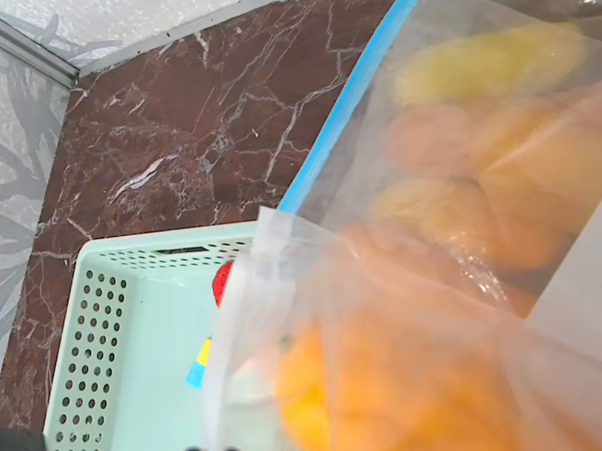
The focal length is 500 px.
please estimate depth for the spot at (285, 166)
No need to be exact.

Looks like 49 cm.

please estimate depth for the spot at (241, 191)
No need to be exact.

Looks like 51 cm.

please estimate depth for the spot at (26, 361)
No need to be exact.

Looks like 62 cm.

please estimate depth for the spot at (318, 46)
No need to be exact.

Looks like 51 cm.

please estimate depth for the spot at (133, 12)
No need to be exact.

Looks like 65 cm.

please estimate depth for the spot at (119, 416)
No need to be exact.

Looks like 51 cm.

